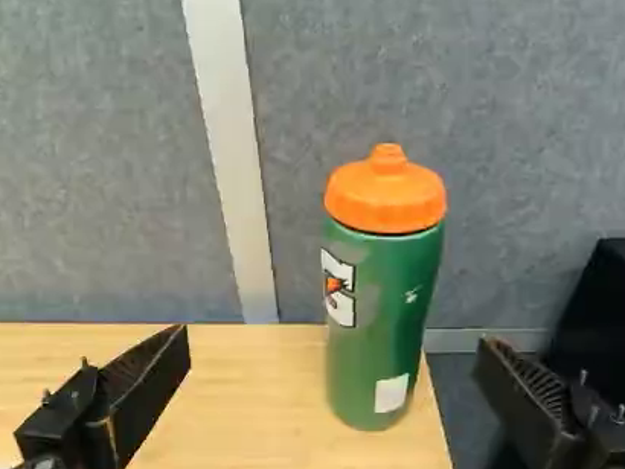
**Question:** Does hugging the left side of the frame give less or more clearance from the grey partition than hugging the right side?
**Answer:** Less

**Question:** Seen from in front of a backlit sign showing this photo, does the green bottle @ 380,315 appear to the left or right of the grey partition?
**Answer:** Right

**Question:** If y increases upward from the bottom of the image, is the y of the grey partition minus the y of the green bottle @ 380,315 negative or positive?
**Answer:** Positive

